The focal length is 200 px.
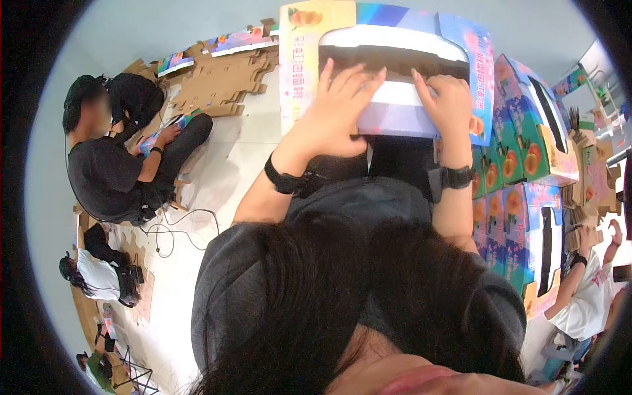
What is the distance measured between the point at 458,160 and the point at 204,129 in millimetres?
1099

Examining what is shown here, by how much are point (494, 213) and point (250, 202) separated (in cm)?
66.6

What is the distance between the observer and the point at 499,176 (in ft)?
1.53

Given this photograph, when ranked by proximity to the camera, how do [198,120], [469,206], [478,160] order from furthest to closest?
[198,120] > [478,160] > [469,206]

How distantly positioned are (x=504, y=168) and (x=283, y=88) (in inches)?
24.43

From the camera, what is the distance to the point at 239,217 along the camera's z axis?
1.081ft

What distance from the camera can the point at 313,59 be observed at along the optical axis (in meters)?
0.26

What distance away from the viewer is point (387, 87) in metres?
0.29

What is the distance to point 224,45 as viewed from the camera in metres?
1.02

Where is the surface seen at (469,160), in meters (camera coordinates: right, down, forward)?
(0.224, -0.057, 0.272)

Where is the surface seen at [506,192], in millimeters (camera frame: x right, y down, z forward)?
(512, -10, 430)

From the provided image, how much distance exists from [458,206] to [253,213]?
0.35 m

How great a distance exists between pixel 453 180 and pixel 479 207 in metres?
0.43

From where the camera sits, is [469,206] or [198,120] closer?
[469,206]

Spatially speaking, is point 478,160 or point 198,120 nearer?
point 478,160

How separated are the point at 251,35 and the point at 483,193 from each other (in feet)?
5.23

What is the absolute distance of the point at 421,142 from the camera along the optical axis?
45.1 centimetres

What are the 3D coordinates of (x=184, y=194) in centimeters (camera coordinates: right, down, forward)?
(-85.9, -0.7, 94.1)

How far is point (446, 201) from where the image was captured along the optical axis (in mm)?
313

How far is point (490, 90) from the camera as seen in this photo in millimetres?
252

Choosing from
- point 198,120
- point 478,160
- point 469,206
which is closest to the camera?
point 469,206

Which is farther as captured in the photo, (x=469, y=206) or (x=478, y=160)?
(x=478, y=160)

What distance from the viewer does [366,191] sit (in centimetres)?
40.5
